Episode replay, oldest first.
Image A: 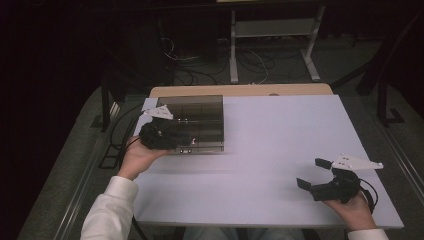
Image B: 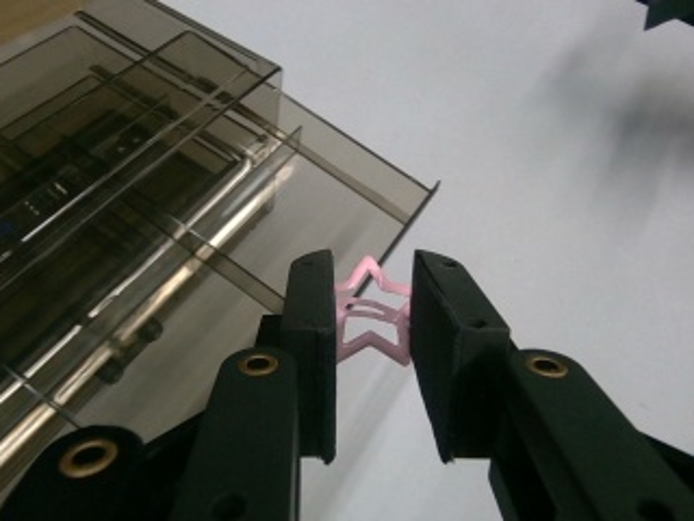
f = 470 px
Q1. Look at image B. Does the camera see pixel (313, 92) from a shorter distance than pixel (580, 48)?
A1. Yes.

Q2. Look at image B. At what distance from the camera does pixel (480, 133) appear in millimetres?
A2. 363

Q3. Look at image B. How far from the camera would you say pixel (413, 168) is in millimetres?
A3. 333

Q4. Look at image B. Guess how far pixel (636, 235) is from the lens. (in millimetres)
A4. 338

